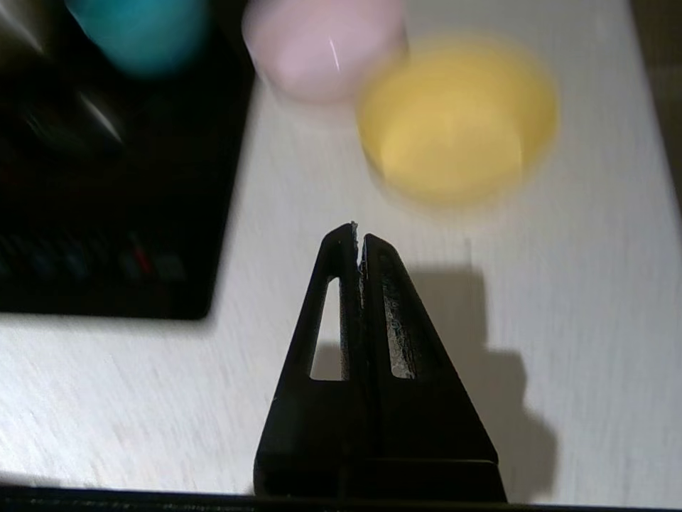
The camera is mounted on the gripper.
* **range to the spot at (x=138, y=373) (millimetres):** 293
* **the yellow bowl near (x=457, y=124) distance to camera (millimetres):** 331
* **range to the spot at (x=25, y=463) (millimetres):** 280
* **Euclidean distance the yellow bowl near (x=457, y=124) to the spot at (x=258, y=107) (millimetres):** 155
